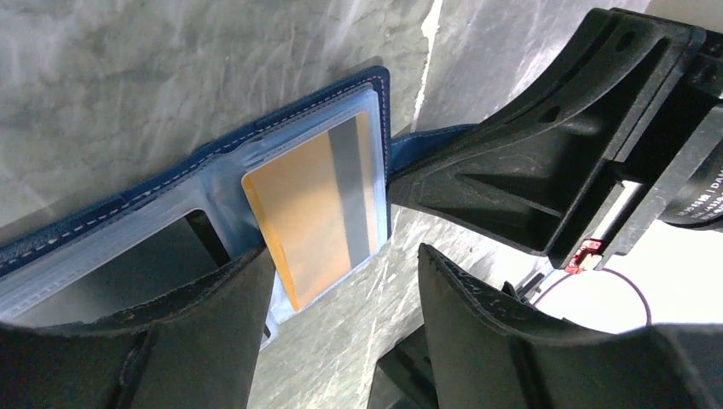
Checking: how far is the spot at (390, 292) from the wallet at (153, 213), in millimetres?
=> Approx. 188 mm.
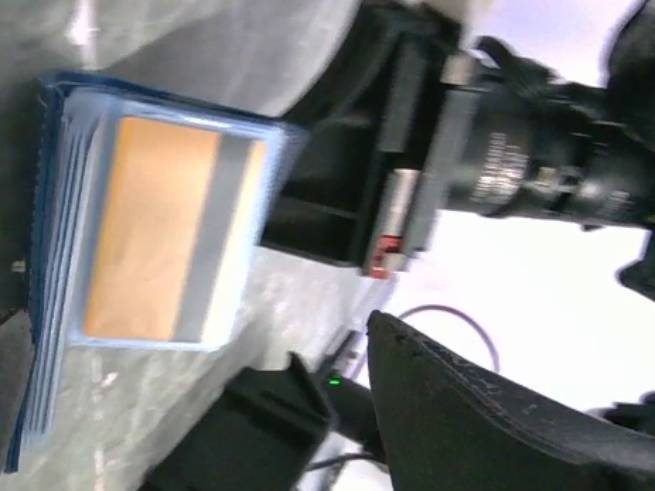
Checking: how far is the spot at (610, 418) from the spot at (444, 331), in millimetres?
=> Approx. 466 mm.
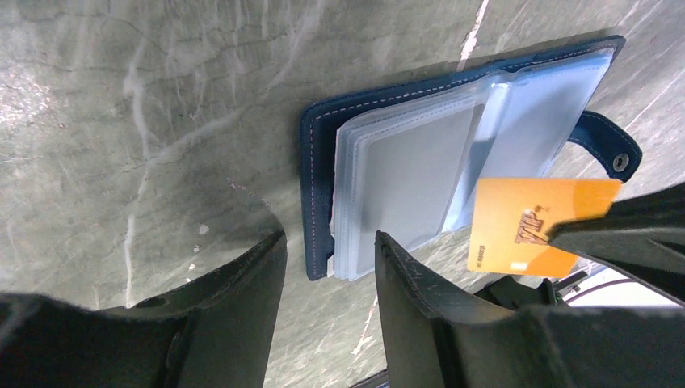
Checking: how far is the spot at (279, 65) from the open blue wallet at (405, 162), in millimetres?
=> Approx. 59 mm.
